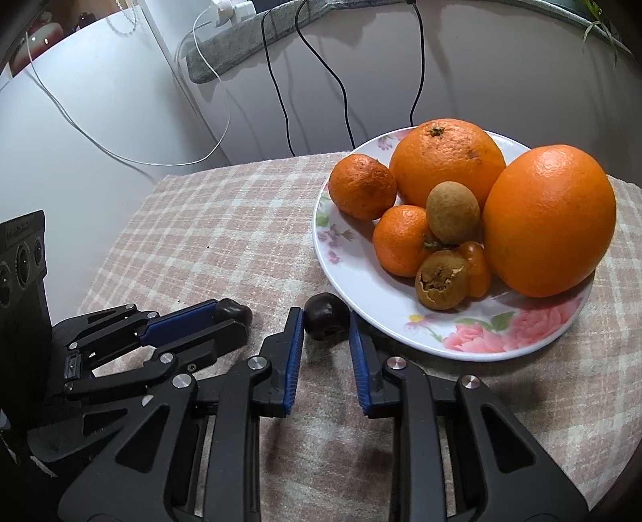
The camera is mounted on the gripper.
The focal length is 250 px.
The surface at (468, 150) is how far from the camera? I need it in centimetres. No need to be exact.
10cm.
The surface at (291, 422) is how far from the camera? I need it in centimetres. No need to be exact.
11cm.
The floral plate at (481, 337) is how far from the camera? I need it in centimetres. No need to be exact.
8cm.
